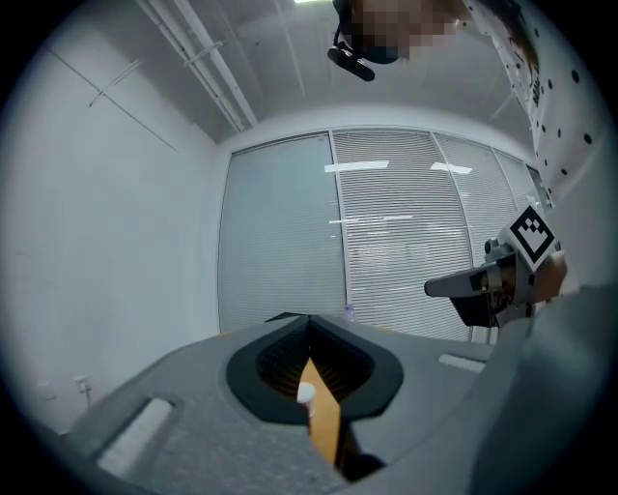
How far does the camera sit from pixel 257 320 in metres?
1.05

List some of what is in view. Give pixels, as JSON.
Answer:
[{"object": "container", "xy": [306, 393]}]

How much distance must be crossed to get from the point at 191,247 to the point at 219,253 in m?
0.26

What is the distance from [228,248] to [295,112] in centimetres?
172.7

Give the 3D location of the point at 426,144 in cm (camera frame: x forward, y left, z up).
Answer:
(106.9, -120.7, 103.1)

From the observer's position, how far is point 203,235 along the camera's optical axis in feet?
3.99

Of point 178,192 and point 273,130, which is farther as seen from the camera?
point 273,130

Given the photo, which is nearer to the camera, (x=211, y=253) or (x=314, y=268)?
(x=314, y=268)

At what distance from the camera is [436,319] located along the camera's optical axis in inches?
32.17

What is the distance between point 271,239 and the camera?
1.15m

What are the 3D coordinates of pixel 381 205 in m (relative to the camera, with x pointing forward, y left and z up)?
(1.043, -0.570, 0.307)

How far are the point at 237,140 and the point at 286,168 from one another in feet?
2.91

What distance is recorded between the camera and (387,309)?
2.978ft

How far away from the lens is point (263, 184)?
4.128ft

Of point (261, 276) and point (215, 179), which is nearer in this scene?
point (261, 276)

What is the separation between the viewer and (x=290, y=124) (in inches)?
53.24

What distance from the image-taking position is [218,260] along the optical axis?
120.1cm

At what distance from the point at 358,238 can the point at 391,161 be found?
0.79m
